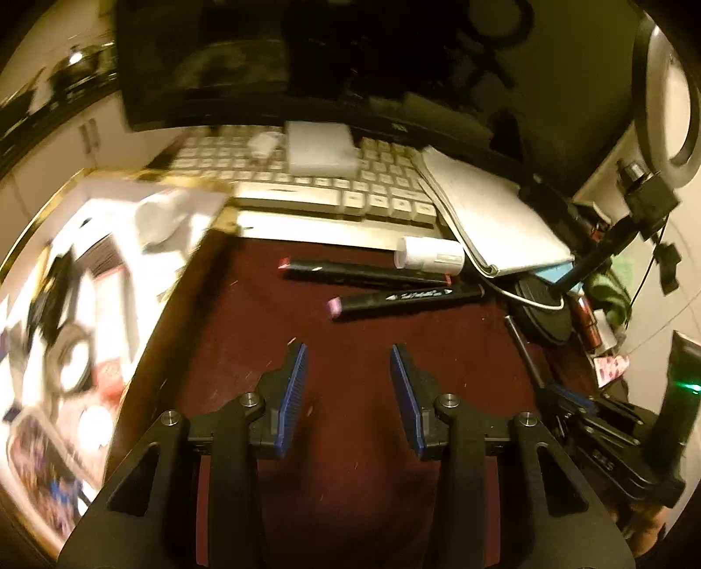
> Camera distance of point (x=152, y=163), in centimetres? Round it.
27 centimetres.
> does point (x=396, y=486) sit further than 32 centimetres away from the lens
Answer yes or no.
No.
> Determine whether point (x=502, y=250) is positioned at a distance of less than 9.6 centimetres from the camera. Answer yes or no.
No.
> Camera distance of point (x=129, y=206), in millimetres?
201 millimetres.
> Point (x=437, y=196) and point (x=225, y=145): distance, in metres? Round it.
0.23 metres.
